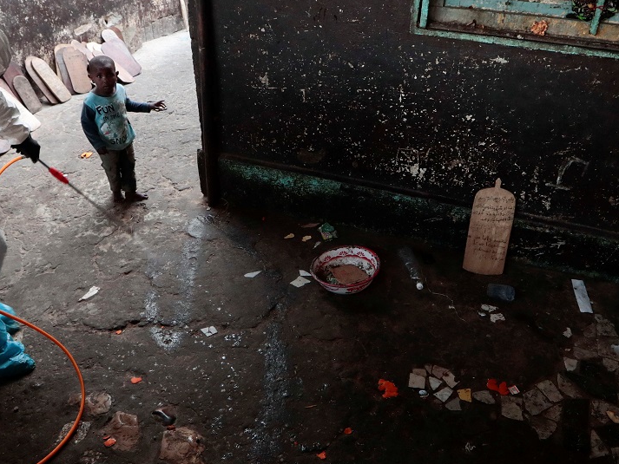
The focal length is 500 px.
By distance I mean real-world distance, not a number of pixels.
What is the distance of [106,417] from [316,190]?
230 centimetres

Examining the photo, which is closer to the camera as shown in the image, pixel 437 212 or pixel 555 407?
pixel 555 407

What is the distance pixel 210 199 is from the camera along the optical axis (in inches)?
185

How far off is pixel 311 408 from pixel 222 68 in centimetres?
270

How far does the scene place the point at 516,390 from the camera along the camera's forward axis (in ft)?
9.77

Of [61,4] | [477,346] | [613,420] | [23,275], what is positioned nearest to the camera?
[613,420]

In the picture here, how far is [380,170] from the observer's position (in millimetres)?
3973

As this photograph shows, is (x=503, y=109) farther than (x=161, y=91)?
No

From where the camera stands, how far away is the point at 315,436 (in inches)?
110

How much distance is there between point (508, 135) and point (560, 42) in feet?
2.25

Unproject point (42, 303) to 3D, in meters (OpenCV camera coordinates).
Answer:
(-1.87, 0.51, 3.70)

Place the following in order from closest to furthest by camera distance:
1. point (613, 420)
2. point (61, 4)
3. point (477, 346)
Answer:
point (613, 420)
point (477, 346)
point (61, 4)

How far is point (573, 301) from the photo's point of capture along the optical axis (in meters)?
3.57

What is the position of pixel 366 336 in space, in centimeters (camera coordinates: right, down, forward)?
(40, 70, 338)

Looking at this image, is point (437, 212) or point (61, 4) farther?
point (61, 4)

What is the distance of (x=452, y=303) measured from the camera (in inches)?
142

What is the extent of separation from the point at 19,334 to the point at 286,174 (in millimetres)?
2252

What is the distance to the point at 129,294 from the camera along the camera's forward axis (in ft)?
12.3

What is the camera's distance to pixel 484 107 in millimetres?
3372

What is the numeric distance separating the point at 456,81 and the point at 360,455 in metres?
2.45

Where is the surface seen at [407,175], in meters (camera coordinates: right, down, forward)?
(0.79, -0.45, 3.91)

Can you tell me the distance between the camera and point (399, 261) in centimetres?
400

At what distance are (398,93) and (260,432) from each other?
2.43m
